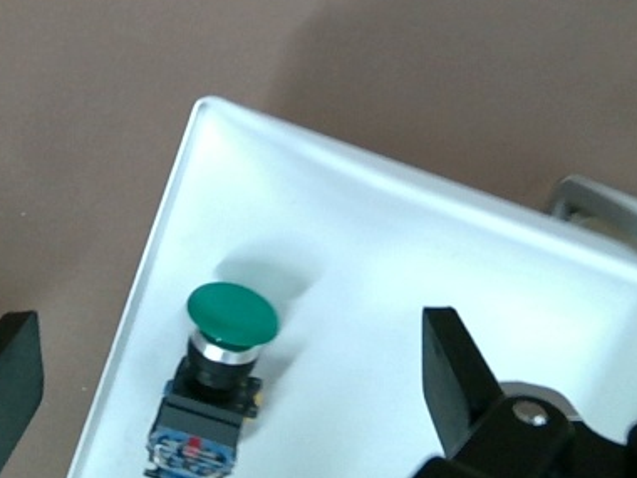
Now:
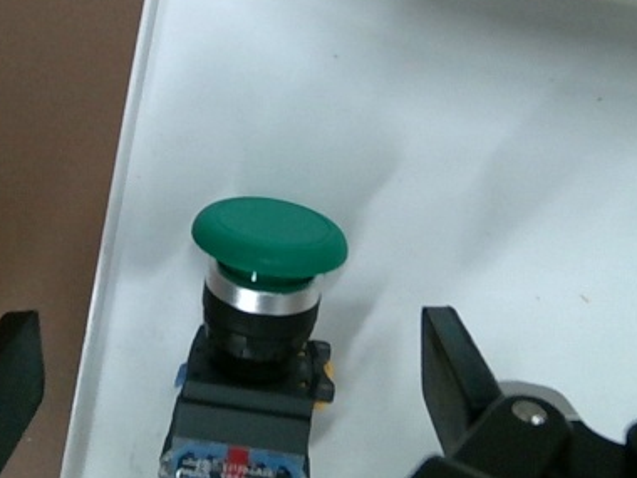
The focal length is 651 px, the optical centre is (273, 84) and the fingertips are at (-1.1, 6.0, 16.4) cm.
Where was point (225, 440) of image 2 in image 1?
[188, 431]
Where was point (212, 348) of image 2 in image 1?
[188, 375]
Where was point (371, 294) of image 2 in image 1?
[293, 353]
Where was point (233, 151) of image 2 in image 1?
[220, 252]
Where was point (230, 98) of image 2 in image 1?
[223, 219]
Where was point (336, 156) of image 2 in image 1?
[283, 265]
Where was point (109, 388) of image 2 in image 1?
[120, 385]
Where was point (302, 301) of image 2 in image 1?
[246, 357]
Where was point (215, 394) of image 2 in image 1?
[186, 403]
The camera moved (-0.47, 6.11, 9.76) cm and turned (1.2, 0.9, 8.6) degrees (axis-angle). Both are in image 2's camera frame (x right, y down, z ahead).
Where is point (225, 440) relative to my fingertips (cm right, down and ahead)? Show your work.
Same point in image 1: (188, 431)
Lens distortion: small, but the point shifts too little to triangulate reliably
Depth ≈ 15.1 cm
Right of the camera = (x - centre x) * depth / focal length = (225 - 273) * 15.1 / 651 = -1.1 cm
Down from the camera = (y - centre y) * depth / focal length = (440 - 84) * 15.1 / 651 = 8.3 cm
From the fingertips = (right, down, depth) - fingertips = (-1.1, 8.3, 15.1) - (-1.1, 6.0, 16.4) = (0.0, 2.3, -1.3) cm
Would closing now pinch that exact spot? no
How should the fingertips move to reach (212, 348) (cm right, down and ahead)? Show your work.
Same point in image 1: (188, 375)
Lens distortion: small
With the camera's turn undone = (188, 375) rotated by (-1.2, -0.9, -8.6) degrees = (223, 402)
Parallax in y = 402 - 348 = 54 px
Pixels from centre = 402 - 84 = 318 px
Depth = (focal length * move down - pixels from centre * move ahead) / parallax = (651 * 6.11 - 318 * 9.76) / 54 = (3977.61 - 3103.68) / 54 = 873.93 / 54 = 16.2 cm
Right of the camera = (x - centre x) * depth / focal length = (212 - 273) * 16.2 / 651 = -1.5 cm
Down from the camera = (y - centre y) * depth / focal length = (348 - 84) * 16.2 / 651 = 6.6 cm
From the fingertips = (right, down, depth) - fingertips = (-1.5, 6.6, 16.2) - (-1.1, 6.0, 16.4) = (-0.4, 0.6, -0.2) cm
Would closing now pinch that exact spot? yes
